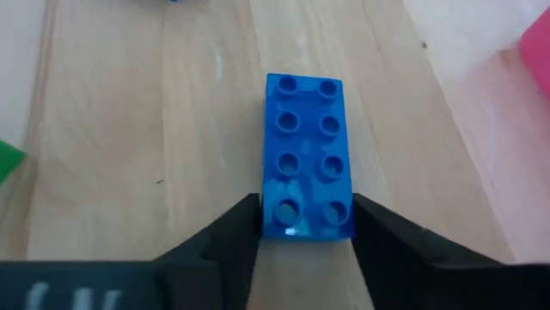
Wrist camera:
the blue block at (306,195)_width	2.9 centimetres
estimated depth of the blue block at (306,195)	9.3 centimetres
